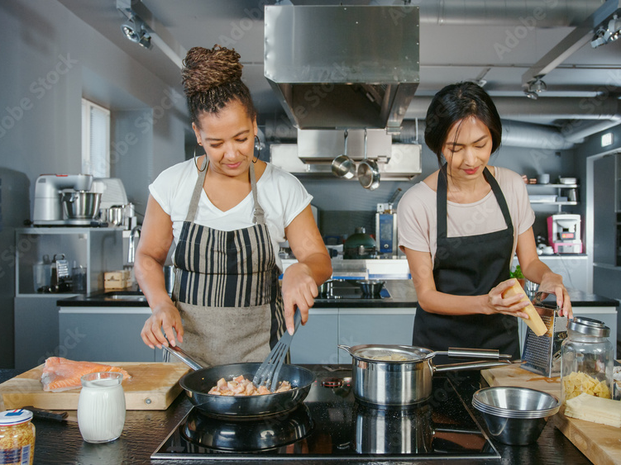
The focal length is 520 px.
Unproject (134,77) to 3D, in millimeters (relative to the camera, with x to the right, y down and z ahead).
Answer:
(-1914, -1701, 5813)

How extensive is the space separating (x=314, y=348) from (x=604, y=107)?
584cm

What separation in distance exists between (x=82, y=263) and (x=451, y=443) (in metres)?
3.79

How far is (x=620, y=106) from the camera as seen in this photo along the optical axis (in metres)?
6.85

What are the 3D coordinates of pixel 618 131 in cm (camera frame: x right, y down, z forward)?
(478, -157, 766)

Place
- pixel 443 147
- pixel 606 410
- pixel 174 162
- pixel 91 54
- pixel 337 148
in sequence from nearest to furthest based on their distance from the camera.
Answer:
pixel 606 410, pixel 443 147, pixel 91 54, pixel 337 148, pixel 174 162

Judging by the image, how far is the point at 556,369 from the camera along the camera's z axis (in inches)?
58.7

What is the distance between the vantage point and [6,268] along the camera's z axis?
3845mm

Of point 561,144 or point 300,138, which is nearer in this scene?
point 300,138

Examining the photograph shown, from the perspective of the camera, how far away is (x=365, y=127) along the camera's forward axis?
11.9ft

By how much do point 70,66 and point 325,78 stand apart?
292 centimetres

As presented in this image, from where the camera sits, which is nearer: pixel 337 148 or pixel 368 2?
pixel 368 2

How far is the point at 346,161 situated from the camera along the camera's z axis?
234 inches

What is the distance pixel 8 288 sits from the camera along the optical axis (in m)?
3.89

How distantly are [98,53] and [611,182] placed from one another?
652 cm

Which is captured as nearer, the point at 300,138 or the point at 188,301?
the point at 188,301

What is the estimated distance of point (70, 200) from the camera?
381 cm

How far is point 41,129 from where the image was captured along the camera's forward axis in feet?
13.9

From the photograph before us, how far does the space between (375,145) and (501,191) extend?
13.9 ft

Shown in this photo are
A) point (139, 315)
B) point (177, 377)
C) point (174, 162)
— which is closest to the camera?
point (177, 377)

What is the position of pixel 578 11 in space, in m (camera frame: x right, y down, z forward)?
(1.98, -1.64, 3.67)

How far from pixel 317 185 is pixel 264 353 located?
24.2ft

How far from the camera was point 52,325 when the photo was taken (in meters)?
3.95
